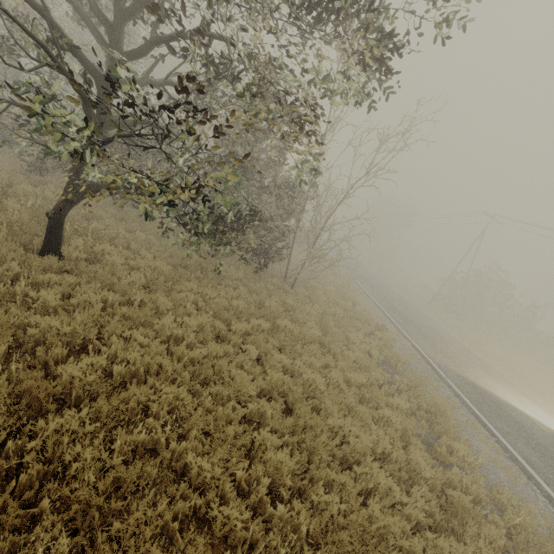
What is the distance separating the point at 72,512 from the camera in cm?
273

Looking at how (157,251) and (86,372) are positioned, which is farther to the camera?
(157,251)

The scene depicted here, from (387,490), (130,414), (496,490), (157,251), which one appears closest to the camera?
(130,414)

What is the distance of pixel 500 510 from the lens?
5965 millimetres

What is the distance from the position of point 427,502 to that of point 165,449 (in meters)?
5.06

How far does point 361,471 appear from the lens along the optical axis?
4945mm

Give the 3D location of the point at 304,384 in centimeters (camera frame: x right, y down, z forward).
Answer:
(68, 269, 691)

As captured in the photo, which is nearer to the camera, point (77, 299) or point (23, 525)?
point (23, 525)

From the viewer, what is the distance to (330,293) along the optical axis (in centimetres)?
1583

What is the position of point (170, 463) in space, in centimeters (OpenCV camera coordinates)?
(-155, 273, 406)

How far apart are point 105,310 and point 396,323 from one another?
15.7 m

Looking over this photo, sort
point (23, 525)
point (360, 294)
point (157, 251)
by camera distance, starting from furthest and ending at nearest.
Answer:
point (360, 294), point (157, 251), point (23, 525)

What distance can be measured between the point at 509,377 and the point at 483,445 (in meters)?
13.0

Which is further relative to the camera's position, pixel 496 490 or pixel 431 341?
pixel 431 341

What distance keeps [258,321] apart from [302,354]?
5.36 feet

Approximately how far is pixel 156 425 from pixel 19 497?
1563 mm

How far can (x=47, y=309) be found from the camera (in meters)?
5.50

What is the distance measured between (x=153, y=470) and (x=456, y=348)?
18914 millimetres

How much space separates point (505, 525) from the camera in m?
5.38

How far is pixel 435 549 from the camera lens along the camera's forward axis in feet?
13.8

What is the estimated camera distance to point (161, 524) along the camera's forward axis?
3.19 metres

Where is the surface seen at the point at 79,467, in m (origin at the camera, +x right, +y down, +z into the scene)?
(-2.20, 2.11, 3.08)

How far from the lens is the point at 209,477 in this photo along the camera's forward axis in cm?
363
